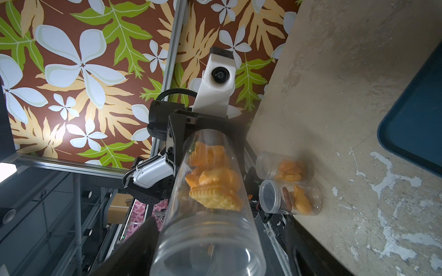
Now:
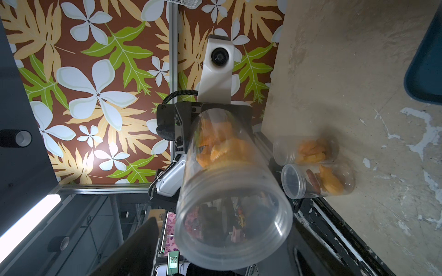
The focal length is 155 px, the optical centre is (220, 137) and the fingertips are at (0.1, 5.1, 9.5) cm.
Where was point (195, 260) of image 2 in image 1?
out of view
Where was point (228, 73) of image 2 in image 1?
[228, 91]
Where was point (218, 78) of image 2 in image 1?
[216, 96]
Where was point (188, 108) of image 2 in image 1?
[182, 121]
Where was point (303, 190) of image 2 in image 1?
[277, 206]
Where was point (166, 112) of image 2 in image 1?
[159, 110]
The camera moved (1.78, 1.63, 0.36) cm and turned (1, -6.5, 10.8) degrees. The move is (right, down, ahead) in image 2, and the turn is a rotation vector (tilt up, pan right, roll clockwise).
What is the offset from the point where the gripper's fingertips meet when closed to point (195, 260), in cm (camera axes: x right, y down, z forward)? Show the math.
Match in image 1: out of view, so can't triangulate
Estimated depth ≈ 8.3 cm
Right of the camera ≈ -1.3 cm
Down from the camera ≈ 6.1 cm
From the fingertips = (right, down, depth) − fingertips = (-1.3, 6.1, 8.3) − (0.1, 5.1, 9.5) = (-1.4, 1.0, -1.2) cm
Would closing now pinch that exact spot? yes
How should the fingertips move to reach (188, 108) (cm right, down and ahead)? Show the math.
Match in image 1: (182, 121)
Lens distortion: small, but non-square pixels can throw off triangulation
Estimated depth ≈ 19.5 cm
Right of the camera ≈ -4.0 cm
Down from the camera ≈ -3.4 cm
From the fingertips = (right, down, depth) − fingertips = (-4.0, -3.4, 19.5) − (0.1, 5.1, 9.5) = (-4.1, -8.5, 10.0) cm
Would closing now pinch that exact spot? no
